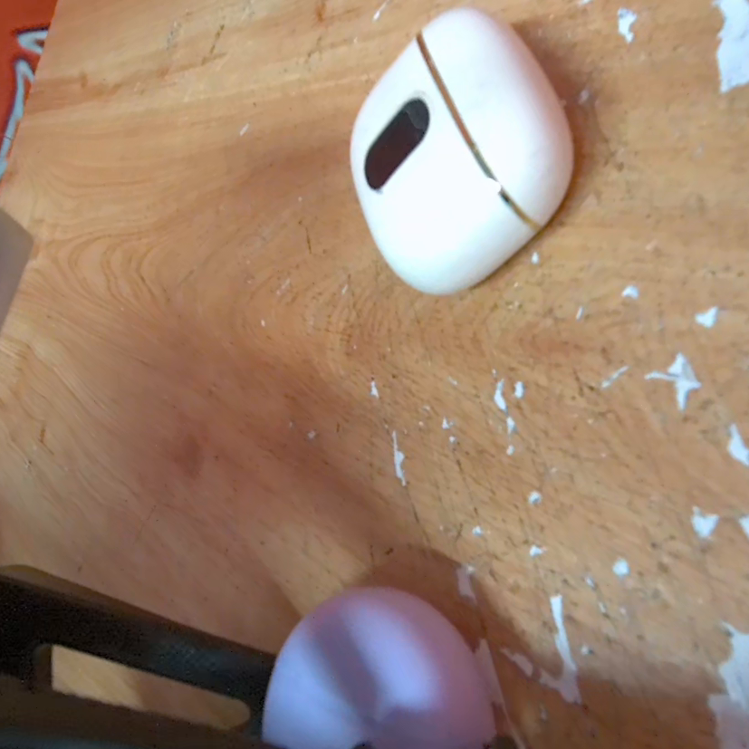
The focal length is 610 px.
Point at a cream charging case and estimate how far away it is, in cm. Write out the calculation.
Position in the image: (463, 148)
Endpoints: (369, 228), (543, 75)
Span in pixels = √((543 - 369)² + (228 - 75)²) = 232 px
Physical span ≈ 4.3 cm
Depth = focal length × physical span / span in pixels = 610 × 4.3 / 232 = 11.3 cm
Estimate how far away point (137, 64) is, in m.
0.299
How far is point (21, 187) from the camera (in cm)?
38.4
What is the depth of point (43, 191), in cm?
35.5
